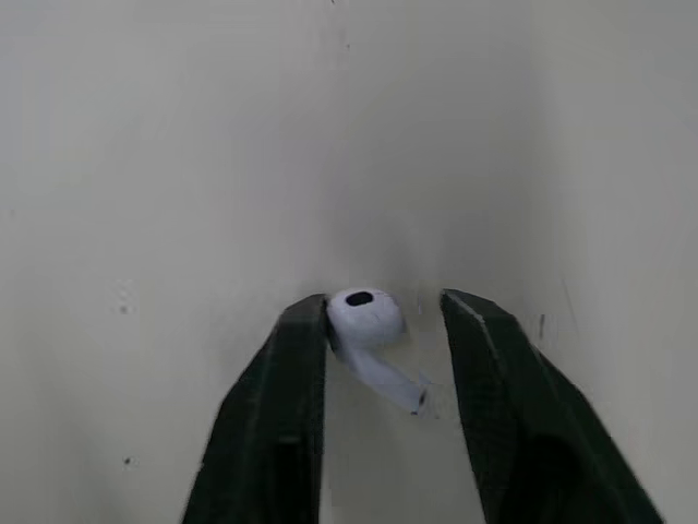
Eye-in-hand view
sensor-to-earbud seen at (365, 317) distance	92 mm.
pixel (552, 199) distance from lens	104 mm.
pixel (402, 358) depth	103 mm.
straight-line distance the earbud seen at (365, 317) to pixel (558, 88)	72 mm.
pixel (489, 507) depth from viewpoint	70 mm.
